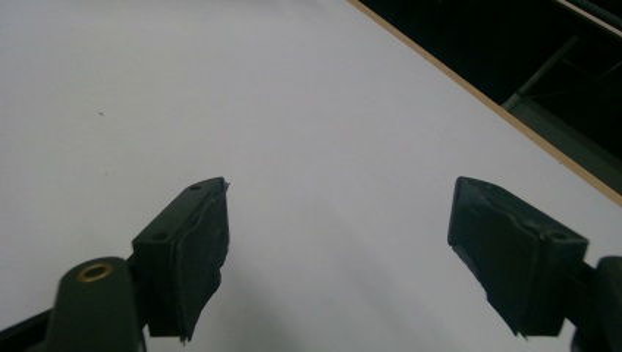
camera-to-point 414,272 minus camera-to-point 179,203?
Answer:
roughly 9.8 centimeters
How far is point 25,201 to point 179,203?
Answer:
roughly 9.7 centimeters
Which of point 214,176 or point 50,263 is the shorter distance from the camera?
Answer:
point 50,263
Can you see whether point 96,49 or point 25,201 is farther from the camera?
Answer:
point 96,49
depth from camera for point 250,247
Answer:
roughly 15.1 centimeters
